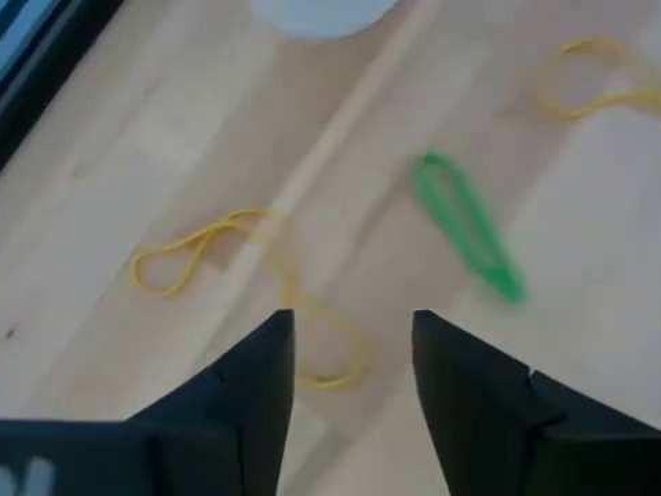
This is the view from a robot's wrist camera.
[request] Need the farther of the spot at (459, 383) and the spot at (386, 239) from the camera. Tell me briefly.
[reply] I'd go with the spot at (386, 239).
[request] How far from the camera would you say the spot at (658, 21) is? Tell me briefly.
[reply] I'd say 206 millimeters.
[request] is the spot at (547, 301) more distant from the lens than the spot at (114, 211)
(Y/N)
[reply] N
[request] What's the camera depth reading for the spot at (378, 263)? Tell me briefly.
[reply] About 201 millimeters.
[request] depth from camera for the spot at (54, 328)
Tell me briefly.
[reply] I'd estimate 214 millimeters.
